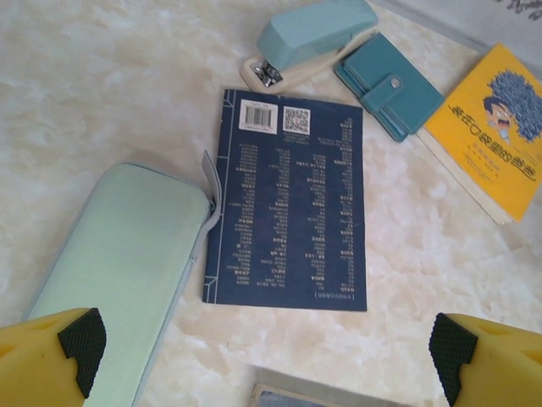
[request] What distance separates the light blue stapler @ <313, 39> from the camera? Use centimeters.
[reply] approximately 27 cm
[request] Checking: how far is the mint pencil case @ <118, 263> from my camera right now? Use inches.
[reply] approximately 8 in
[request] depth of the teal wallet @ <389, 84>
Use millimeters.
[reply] approximately 343 mm
